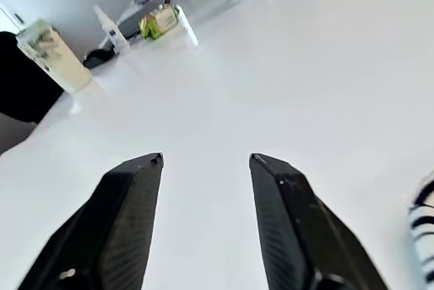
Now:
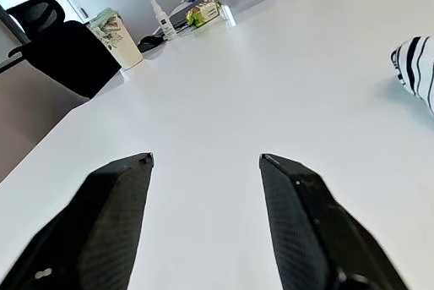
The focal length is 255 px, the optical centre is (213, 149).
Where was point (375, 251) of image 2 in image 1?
on the gripper
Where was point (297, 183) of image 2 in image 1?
on the gripper
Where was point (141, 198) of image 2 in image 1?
on the gripper
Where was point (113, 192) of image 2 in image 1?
on the gripper
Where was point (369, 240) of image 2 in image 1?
on the gripper
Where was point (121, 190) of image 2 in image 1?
on the gripper
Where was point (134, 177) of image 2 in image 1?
on the gripper
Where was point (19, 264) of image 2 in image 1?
on the gripper
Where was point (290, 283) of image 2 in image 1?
on the gripper
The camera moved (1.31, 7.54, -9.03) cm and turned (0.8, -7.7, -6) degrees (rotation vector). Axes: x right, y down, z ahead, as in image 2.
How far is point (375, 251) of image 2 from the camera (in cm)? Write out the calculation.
In image 1: it moves with the camera, so can't triangulate
Depth by eye: about 5.8 cm
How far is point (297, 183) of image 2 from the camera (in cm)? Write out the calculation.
In image 1: it moves with the camera, so can't triangulate
Depth by eye: about 6.8 cm
